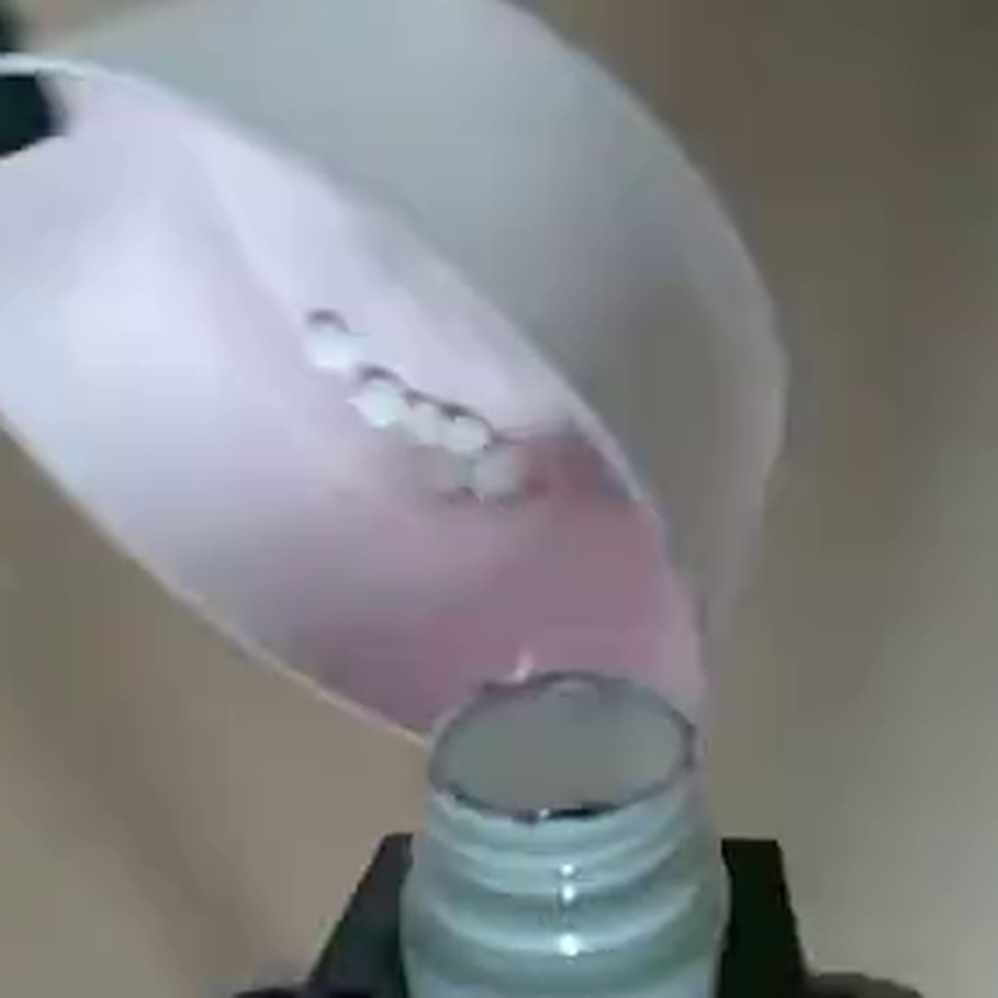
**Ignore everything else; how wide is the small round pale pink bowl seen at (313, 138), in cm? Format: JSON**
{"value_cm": 11.2}

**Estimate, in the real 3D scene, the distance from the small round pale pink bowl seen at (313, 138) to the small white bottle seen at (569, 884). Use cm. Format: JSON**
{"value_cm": 8.6}

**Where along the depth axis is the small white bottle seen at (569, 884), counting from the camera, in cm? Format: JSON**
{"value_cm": 12.0}

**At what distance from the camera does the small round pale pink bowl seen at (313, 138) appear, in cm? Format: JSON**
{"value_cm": 15.2}

